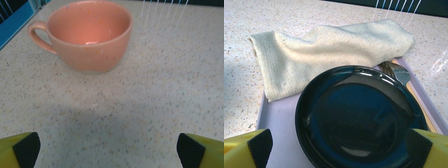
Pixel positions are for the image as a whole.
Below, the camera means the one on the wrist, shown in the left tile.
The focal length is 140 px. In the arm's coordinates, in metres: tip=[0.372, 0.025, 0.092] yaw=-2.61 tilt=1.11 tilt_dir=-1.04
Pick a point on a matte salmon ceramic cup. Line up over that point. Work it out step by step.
Matte salmon ceramic cup: at (89, 34)
Where the gripper would land: (108, 163)
Offset right in the image ≈ -0.032 m
Offset up in the image ≈ 0.195 m
Image right, in the arm's axes = (cos(yaw), sin(yaw)) = (cos(-2.61), sin(-2.61)) = (-0.862, -0.507)
Image up, in the arm's axes = (-sin(yaw), cos(yaw)) = (0.507, -0.862)
Move = offset right * image right + offset up * image up = -0.032 * (-0.862, -0.507) + 0.195 * (0.507, -0.862) = (0.126, -0.152) m
New position = tip + move = (0.372, 0.025) + (0.126, -0.152) = (0.498, -0.127) m
Distance to move = sqrt(0.126^2 + (-0.152)^2) = 0.197 m
Lined up before the move (within 0.02 m)? 0.197 >= 0.02, so no
